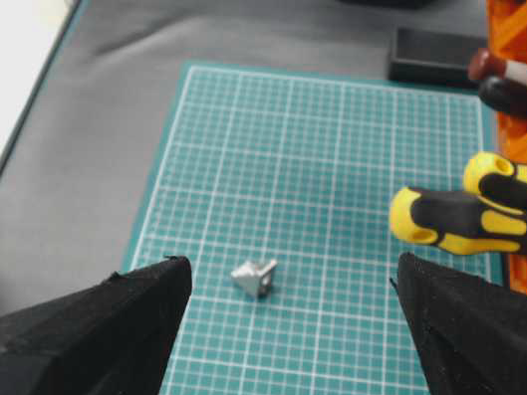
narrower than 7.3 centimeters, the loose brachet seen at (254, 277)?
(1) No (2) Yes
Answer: (2) Yes
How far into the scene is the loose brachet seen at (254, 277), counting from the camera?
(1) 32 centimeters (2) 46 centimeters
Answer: (2) 46 centimeters
